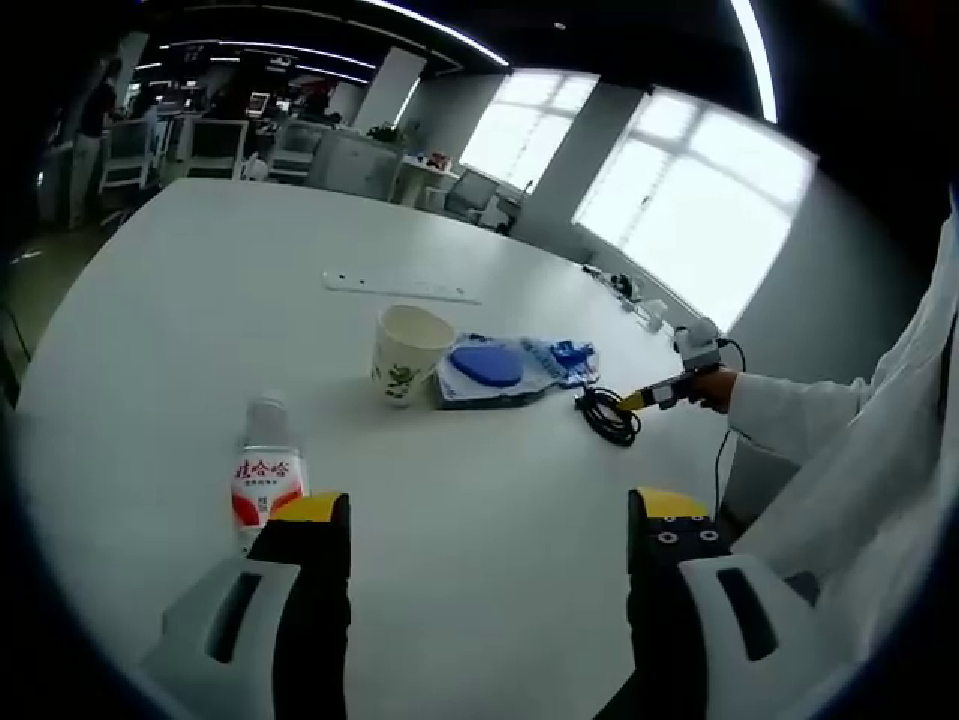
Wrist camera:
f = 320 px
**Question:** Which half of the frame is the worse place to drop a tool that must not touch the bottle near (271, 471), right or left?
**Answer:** left

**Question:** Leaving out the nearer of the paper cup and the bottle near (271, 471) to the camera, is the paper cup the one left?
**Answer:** yes

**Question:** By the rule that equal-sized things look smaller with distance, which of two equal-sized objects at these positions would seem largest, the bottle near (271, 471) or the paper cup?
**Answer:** the bottle

